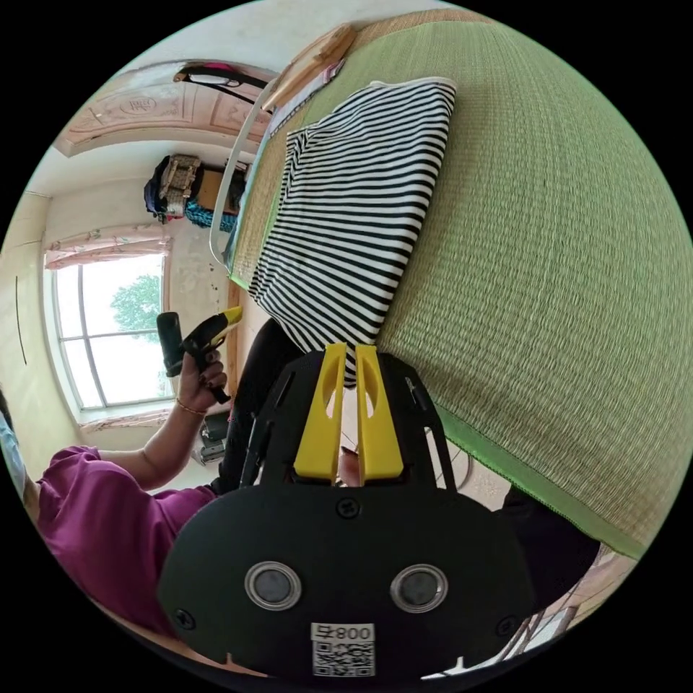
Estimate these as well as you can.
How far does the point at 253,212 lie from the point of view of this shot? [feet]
1.5
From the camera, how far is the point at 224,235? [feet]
7.0
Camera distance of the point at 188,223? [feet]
6.0
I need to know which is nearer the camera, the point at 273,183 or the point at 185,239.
point at 273,183
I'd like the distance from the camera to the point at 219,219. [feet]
2.0
